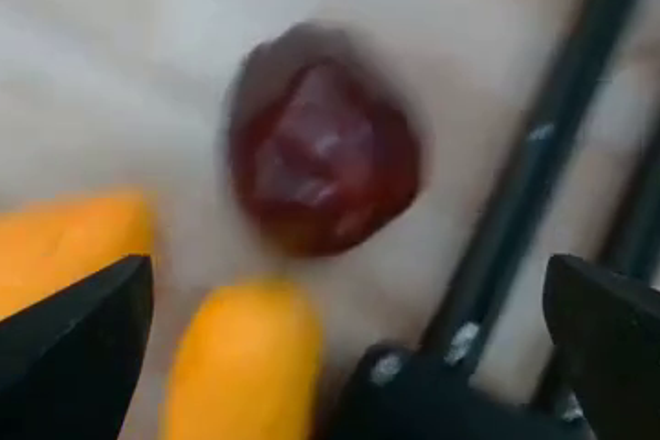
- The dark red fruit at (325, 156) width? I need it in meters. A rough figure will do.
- Approx. 0.07 meters.
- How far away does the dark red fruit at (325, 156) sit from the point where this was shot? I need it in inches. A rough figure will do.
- Approx. 8 inches.
